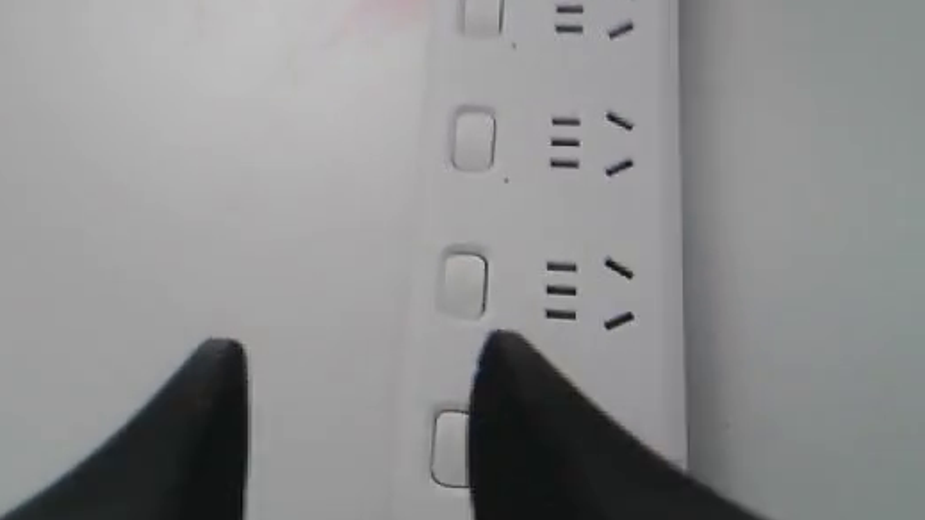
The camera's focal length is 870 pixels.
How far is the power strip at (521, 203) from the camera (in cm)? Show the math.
Physical span: about 6.6 cm
Edge pixels: (421, 203), (679, 203)
Span in the image = 679 - 421 = 258 px
Depth = focal length * physical span / span in the image = 870 * 6.6 / 258 = 22.3 cm
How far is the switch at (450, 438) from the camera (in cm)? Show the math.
Physical span: about 1.7 cm
Edge pixels: (450, 412), (450, 487)
Span in the image = 487 - 412 = 75 px
Depth = focal length * physical span / span in the image = 870 * 1.7 / 75 = 19.7 cm
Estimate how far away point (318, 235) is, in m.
0.272
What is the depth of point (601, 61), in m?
0.239
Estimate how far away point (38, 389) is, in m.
0.269
